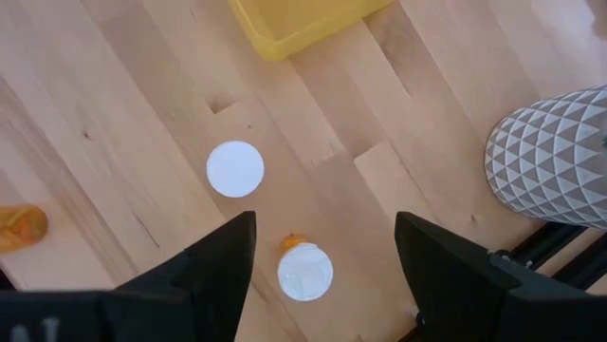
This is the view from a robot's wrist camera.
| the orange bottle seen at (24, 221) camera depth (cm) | 25.3 |
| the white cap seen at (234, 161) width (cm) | 4.4 |
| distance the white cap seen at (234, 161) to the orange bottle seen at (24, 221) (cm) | 18.6 |
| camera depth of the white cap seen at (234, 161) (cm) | 24.1 |
